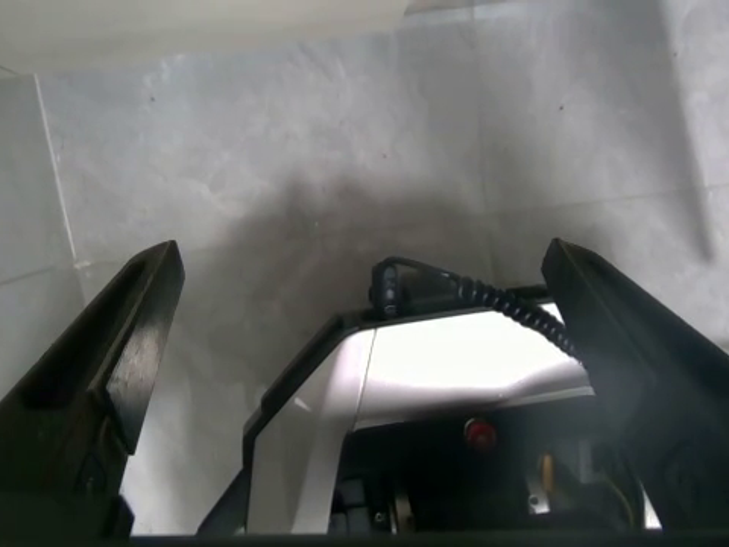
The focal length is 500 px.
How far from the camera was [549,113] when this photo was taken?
65.8 cm

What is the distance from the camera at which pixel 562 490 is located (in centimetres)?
47.9

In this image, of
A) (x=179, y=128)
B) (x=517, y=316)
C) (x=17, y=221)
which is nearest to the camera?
(x=517, y=316)

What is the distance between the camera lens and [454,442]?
18.04 inches

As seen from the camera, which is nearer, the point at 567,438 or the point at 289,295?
the point at 567,438

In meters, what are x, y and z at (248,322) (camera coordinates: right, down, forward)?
(-0.158, 0.066, 0.658)

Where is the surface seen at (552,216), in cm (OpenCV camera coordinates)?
(24.9, -7.6, 68.2)

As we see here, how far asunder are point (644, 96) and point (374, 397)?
542 mm

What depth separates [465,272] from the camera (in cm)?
68.4

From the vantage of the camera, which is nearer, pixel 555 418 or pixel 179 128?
pixel 555 418

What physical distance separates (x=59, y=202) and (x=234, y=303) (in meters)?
0.250

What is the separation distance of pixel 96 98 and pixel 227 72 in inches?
6.30

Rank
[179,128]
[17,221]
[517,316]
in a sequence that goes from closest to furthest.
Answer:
[517,316] → [17,221] → [179,128]

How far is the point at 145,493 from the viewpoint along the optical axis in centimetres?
68.2

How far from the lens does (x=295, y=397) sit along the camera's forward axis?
44.8cm

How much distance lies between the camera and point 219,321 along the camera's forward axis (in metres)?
0.654

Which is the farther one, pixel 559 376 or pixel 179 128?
pixel 179 128

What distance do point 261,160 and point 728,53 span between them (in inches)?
24.46

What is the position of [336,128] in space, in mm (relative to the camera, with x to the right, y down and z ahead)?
(-37, -183, 627)

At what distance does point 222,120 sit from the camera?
23.81 inches

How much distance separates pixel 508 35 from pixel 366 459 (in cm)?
53.3

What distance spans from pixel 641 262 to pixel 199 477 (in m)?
0.691

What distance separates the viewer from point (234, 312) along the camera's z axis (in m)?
0.654
